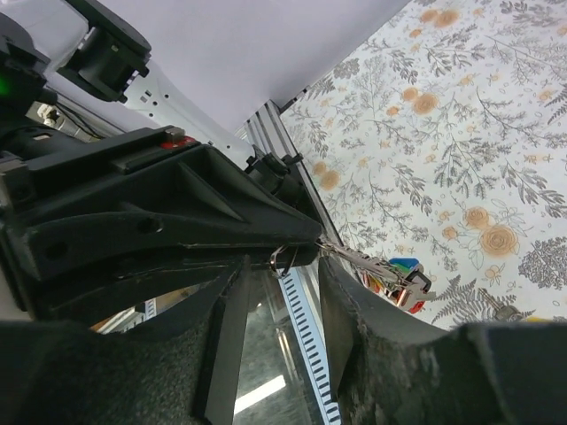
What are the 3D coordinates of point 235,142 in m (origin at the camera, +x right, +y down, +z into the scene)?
(-0.077, -0.112, 0.522)

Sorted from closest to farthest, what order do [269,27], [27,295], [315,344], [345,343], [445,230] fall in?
[345,343]
[27,295]
[445,230]
[315,344]
[269,27]

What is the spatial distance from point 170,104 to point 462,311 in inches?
18.04

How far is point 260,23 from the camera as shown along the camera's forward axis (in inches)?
27.97

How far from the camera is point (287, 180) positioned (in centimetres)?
60.2

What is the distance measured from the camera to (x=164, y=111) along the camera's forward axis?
1.517 feet

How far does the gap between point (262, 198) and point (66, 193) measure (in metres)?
0.088

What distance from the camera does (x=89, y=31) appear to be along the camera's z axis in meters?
0.393

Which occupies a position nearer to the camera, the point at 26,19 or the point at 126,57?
the point at 26,19

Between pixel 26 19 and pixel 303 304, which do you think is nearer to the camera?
pixel 26 19

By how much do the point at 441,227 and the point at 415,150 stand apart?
0.462 ft

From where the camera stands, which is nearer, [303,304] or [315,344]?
[315,344]

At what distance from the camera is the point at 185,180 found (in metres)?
0.172

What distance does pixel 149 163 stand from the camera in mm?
160

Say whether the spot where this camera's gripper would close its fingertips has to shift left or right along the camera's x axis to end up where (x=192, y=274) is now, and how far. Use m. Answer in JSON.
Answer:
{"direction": "left", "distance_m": 0.043}

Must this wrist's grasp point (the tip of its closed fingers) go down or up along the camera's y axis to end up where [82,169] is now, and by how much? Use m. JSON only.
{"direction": "up", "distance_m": 0.039}

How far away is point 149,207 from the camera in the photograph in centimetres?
16.0

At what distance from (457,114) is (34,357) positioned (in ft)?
1.960

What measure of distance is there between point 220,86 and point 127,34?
0.394 meters

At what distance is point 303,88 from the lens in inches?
33.48

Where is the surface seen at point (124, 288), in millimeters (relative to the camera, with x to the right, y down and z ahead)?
(-69, 31, 148)

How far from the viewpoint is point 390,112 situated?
1.996 ft

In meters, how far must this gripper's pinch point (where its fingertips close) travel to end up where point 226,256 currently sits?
0.030

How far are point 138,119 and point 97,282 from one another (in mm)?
729

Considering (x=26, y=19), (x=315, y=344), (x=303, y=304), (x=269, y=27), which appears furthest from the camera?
(x=269, y=27)

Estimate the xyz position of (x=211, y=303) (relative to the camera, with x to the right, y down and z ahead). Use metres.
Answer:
(-0.020, 0.022, 0.090)

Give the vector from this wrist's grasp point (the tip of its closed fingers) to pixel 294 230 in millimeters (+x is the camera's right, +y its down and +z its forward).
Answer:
(4, -12, 16)
